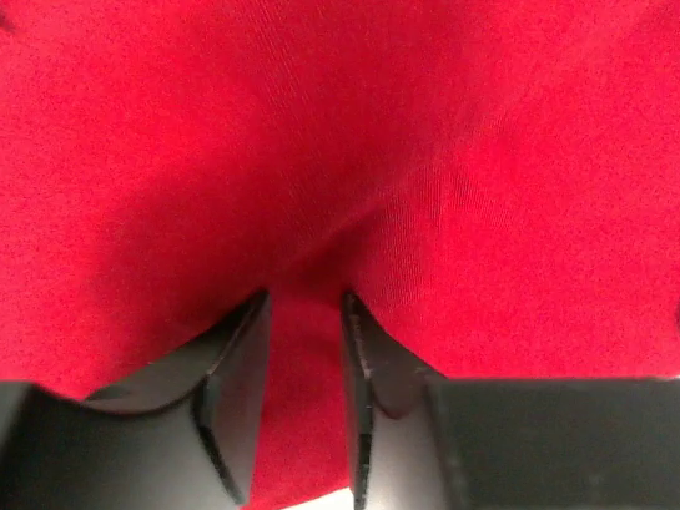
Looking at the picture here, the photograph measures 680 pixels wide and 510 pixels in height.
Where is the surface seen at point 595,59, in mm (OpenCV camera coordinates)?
(70, -54, 135)

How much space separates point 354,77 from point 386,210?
0.038 meters

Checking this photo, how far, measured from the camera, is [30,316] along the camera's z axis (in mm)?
136

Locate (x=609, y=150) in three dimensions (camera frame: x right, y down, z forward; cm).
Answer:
(8.0, -3.1, 14.8)

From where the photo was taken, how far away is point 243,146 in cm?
12.7

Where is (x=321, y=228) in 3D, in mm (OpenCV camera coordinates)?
(-5, -8, 140)

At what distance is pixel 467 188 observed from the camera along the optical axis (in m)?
0.144

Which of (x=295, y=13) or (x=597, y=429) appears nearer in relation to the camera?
(x=597, y=429)

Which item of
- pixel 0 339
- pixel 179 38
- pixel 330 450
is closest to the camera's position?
pixel 179 38

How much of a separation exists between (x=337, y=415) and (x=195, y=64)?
0.118 m

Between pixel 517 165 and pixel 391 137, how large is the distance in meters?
0.040

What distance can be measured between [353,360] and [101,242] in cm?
7.9

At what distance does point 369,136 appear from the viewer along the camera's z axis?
130 millimetres

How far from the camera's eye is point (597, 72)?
0.137 m

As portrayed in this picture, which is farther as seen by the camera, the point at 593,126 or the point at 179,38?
the point at 593,126

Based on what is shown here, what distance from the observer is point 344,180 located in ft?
0.441

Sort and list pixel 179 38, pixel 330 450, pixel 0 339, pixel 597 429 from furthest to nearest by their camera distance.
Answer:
1. pixel 330 450
2. pixel 0 339
3. pixel 179 38
4. pixel 597 429

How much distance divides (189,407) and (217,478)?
0.069ft

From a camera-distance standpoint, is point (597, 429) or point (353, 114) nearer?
point (597, 429)

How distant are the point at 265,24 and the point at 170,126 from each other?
3.5 cm

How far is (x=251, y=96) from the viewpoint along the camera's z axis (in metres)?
0.122

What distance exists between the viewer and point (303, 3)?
0.377 feet

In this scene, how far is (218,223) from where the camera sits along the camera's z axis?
0.135 m
